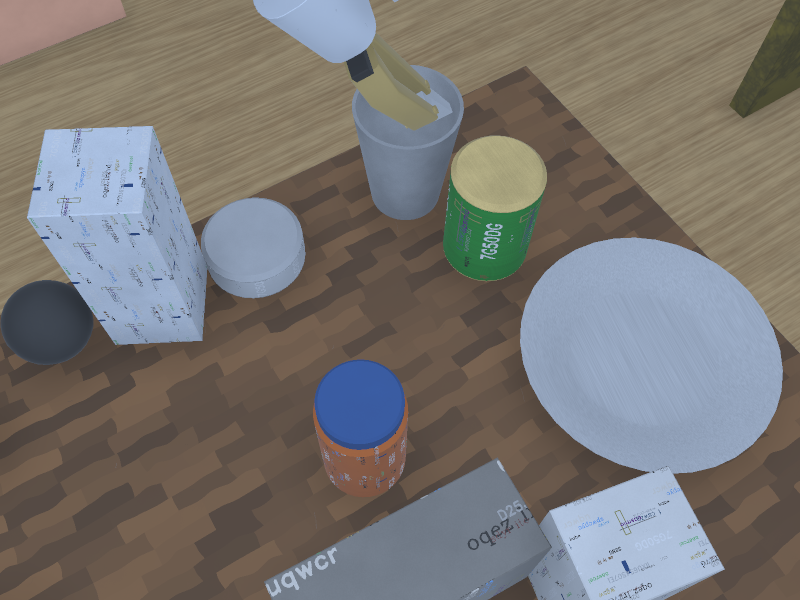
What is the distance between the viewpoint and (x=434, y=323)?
2.177 ft

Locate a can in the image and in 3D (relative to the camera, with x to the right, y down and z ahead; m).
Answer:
(253,247), at (-0.122, -0.044, 0.657)

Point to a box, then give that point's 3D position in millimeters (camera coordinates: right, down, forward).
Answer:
(121, 232), at (-180, -44, 511)

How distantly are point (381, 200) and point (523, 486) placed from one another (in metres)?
0.272

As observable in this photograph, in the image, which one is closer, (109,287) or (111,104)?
(109,287)

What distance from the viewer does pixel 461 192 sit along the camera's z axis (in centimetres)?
59.7

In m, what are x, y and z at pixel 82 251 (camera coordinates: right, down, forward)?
(-0.211, -0.032, 0.527)

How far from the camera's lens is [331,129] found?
1588 millimetres

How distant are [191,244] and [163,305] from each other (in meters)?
0.059

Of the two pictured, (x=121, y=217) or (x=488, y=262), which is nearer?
(x=121, y=217)

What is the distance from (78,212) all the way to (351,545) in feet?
0.869

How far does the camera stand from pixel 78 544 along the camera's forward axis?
0.573m

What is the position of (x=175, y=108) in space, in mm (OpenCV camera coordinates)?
(-457, -390, 1610)

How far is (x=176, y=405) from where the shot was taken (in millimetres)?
626

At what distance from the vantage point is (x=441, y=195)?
2.388 ft

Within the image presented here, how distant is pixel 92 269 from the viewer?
547 mm

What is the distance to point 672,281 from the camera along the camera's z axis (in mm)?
674

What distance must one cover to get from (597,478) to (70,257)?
16.23 inches

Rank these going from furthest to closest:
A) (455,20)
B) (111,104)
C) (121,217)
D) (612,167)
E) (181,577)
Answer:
(455,20)
(111,104)
(612,167)
(181,577)
(121,217)
